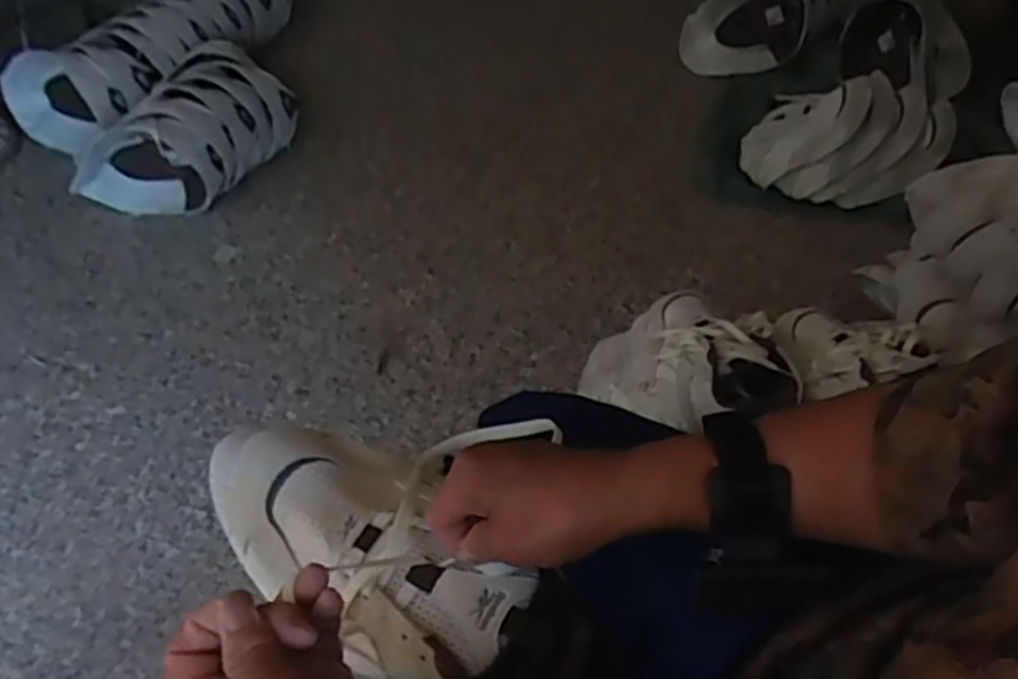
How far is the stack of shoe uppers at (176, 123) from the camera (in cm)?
119.6
